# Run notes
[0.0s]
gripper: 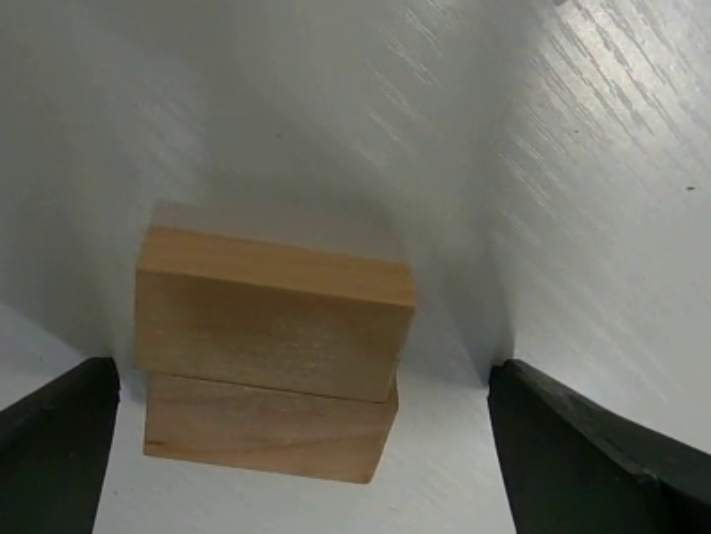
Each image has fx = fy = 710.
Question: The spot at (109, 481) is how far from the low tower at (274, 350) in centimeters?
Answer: Approximately 7.1 cm

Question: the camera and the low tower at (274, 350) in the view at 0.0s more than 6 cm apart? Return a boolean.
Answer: True

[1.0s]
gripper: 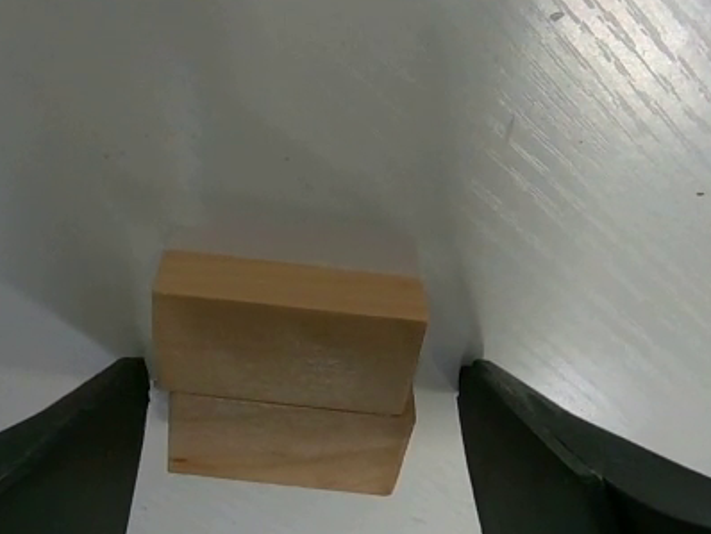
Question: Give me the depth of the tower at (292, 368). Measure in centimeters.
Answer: Approximately 13.3 cm

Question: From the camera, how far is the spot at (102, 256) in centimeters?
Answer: Approximately 13.2 cm

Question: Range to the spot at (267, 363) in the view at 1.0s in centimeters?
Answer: Approximately 13.2 cm

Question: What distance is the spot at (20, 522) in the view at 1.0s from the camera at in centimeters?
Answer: Approximately 8.0 cm

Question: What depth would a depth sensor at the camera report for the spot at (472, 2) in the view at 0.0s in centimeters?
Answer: Approximately 10.8 cm

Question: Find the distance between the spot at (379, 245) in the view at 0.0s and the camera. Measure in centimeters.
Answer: Approximately 13.3 cm

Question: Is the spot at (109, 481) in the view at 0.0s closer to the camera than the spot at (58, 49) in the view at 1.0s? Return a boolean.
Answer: False

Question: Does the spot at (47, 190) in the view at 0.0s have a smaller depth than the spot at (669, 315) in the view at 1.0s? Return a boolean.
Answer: True

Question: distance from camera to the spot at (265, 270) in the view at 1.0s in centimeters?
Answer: Approximately 13.1 cm

